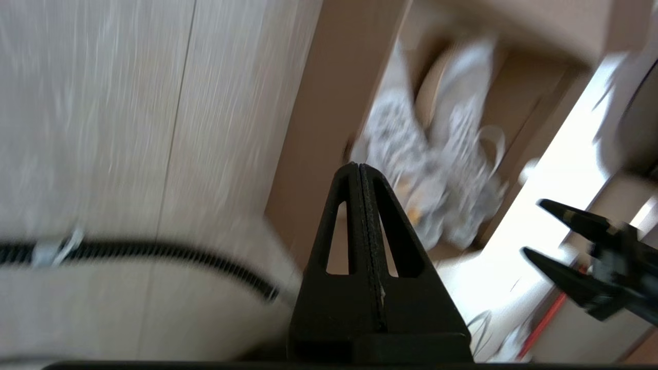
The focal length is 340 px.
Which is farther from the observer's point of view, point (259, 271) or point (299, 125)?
point (259, 271)

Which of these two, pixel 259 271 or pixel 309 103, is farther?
pixel 259 271

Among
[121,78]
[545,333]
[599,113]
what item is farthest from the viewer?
[545,333]

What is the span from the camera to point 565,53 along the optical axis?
1.262 feet

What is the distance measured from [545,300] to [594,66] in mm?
1281

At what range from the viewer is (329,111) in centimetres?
30.7

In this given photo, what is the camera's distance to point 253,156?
0.371m

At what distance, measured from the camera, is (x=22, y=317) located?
1.111ft

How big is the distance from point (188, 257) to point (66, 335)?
0.511 ft

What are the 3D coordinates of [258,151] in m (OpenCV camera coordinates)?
(-0.078, -0.041, 0.371)

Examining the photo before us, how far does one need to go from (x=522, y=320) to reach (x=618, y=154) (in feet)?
2.534

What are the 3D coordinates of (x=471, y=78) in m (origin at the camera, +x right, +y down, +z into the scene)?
(0.167, -0.130, 0.390)

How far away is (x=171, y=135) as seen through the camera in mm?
317

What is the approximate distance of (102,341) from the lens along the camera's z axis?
15.83 inches

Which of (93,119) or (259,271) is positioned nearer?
(93,119)

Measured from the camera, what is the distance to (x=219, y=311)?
47.3 centimetres

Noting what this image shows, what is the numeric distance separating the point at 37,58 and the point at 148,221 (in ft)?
0.560

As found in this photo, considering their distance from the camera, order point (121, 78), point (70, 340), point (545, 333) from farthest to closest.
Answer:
1. point (545, 333)
2. point (70, 340)
3. point (121, 78)

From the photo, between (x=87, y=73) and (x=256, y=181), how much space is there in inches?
7.31

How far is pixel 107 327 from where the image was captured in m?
0.394

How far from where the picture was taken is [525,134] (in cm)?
43.9

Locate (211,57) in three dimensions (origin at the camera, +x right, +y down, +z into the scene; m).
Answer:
(-0.105, -0.117, 0.298)

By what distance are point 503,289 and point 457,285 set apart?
0.980ft
